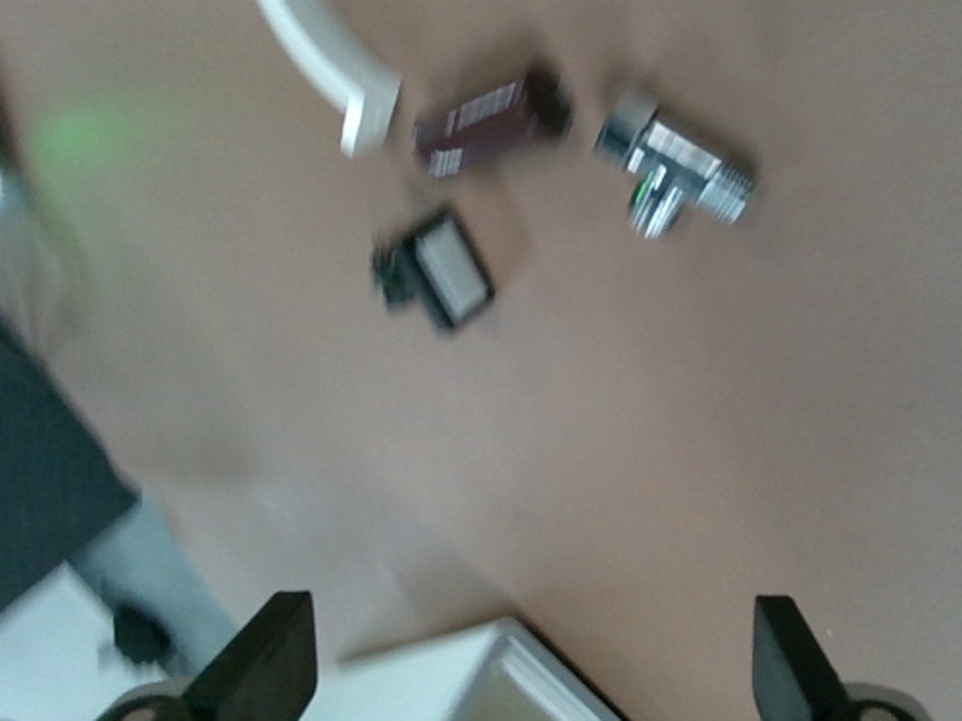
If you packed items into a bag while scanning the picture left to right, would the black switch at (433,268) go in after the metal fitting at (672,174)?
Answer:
no
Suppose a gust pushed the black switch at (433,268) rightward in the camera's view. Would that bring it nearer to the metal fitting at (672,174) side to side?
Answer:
yes
